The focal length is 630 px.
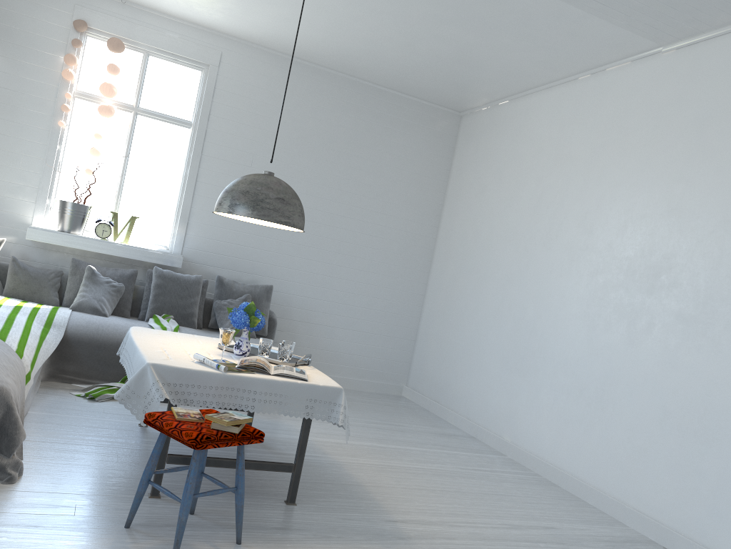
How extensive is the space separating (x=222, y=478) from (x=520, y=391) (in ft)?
10.4

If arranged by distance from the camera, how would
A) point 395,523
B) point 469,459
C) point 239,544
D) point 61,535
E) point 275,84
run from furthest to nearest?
point 275,84 > point 469,459 > point 395,523 > point 239,544 > point 61,535

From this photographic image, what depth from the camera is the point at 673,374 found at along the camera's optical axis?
4478 millimetres

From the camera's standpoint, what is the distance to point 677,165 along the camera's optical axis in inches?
188

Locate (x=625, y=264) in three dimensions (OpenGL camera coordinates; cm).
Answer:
(209, 17, -508)

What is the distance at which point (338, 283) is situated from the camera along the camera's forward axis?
7.67 m

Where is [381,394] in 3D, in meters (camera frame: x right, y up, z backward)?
(0.20, -1.35, -7.89)

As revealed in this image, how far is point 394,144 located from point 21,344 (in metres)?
4.91

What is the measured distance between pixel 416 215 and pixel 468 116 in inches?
54.8

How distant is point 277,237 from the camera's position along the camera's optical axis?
734 centimetres

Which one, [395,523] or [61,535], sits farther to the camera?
[395,523]

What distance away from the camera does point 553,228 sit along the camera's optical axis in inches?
236

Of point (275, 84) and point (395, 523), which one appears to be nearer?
point (395, 523)

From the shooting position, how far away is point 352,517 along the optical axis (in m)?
3.67

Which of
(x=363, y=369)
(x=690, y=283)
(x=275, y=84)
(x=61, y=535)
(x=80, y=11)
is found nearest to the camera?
(x=61, y=535)

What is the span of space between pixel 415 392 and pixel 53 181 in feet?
15.3

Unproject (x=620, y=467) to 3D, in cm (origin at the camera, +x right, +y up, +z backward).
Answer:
(192, -136, -475)

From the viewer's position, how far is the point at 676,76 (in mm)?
4951

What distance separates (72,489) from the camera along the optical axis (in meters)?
3.27

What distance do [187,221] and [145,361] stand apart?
3823 millimetres

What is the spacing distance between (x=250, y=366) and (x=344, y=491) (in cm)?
109

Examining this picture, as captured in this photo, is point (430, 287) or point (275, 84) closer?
point (275, 84)

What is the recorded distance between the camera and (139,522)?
3.05 m
